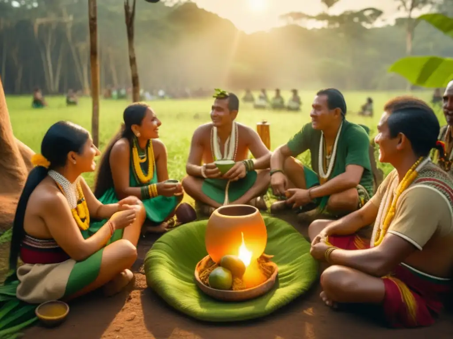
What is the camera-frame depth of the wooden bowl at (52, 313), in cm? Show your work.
Edges: (35, 312), (68, 312)
Actual size across the view ≈ 22.7 cm
Size in pixels = 68 - 35 = 33 px
Focal length ≈ 390 px
Distance from the camera = focal length * actual size / size in pixels = 390 * 22.7 / 33 = 268.3 cm
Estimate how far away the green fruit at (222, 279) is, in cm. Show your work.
Edges: (208, 278), (232, 278)
Actual size across the view ≈ 17.2 cm
Size in pixels = 232 - 208 = 24 px
Distance from the camera = focal length * actual size / size in pixels = 390 * 17.2 / 24 = 279.5 cm
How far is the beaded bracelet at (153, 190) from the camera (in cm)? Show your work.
Edges: (152, 183), (153, 197)
Actual size across the view ≈ 14.3 cm
Size in pixels = sqrt((153 - 152)^2 + (197 - 183)^2) = 14 px
Distance from the camera = focal length * actual size / size in pixels = 390 * 14.3 / 14 = 398.4 cm
